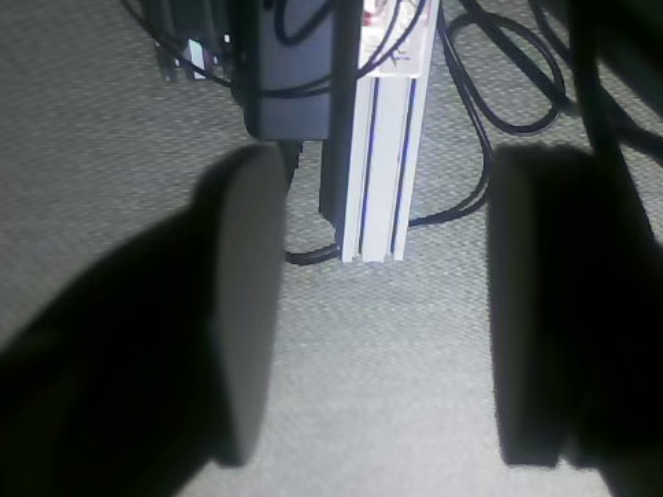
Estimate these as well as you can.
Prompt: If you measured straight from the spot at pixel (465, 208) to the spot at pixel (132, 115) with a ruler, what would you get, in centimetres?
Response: 33.3 centimetres

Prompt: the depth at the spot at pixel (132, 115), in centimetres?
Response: 68.3 centimetres

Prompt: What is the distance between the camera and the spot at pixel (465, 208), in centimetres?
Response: 76.0 centimetres

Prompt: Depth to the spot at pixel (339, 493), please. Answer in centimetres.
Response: 100.7 centimetres

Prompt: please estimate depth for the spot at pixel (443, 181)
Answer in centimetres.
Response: 74.0 centimetres

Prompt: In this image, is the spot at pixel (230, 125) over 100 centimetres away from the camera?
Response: no

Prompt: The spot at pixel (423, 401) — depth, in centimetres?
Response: 92.2 centimetres

